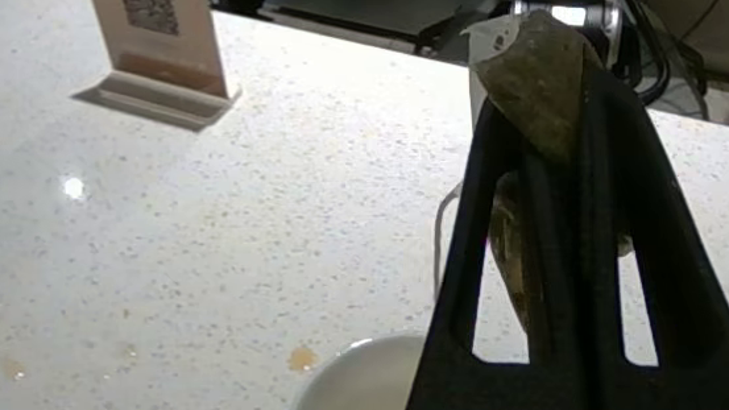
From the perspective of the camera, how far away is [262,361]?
47.8 centimetres

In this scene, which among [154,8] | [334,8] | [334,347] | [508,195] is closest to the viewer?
[508,195]

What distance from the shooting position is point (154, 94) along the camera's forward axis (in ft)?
2.110

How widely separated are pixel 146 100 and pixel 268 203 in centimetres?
14.3

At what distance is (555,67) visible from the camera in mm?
122

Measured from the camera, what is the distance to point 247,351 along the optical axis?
48.5 centimetres

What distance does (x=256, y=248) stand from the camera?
0.535 m

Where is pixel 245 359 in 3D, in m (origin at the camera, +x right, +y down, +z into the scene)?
(-0.061, 0.082, 0.481)

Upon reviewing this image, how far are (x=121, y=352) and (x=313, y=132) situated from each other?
0.637ft

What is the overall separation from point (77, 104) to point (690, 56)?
4.611 feet

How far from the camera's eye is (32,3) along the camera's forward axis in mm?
760

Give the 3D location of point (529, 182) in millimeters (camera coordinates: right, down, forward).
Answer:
(23, -3, 116)

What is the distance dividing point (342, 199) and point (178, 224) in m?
0.101

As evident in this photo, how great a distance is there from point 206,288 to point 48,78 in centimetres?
25.9

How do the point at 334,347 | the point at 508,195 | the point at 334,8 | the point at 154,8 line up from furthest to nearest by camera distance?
the point at 334,8
the point at 154,8
the point at 334,347
the point at 508,195

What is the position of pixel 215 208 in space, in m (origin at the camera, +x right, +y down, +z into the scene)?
(-0.091, 0.001, 0.561)

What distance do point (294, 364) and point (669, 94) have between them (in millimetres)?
1257

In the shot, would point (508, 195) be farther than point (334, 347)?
No

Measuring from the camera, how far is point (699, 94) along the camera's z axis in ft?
5.044

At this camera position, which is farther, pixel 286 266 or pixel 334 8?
pixel 334 8

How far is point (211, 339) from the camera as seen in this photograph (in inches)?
19.36

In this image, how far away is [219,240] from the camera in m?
0.543

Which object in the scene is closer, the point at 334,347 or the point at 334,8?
the point at 334,347
